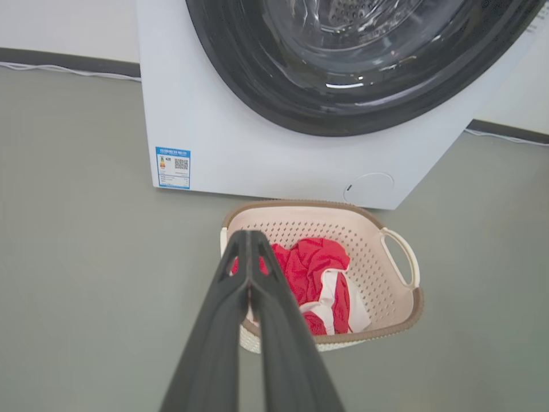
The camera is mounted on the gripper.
What's the distance to pixel (337, 20) from the camera position?
=> 18.3 inches
Where along the depth axis is pixel (187, 128), counting from the camera?
=> 21.2 inches
Camera distance of pixel (370, 216)?
=> 21.7 inches
Along the viewing direction, how far away is pixel (462, 372)?
=> 21.0 inches
What's the camera's distance to pixel (183, 282)?
=> 20.7 inches
Where along the depth axis is pixel (74, 194), counting from the camera?
=> 24.0 inches
Next, the distance between pixel (337, 20) and pixel (187, 128).
=> 12.4 inches
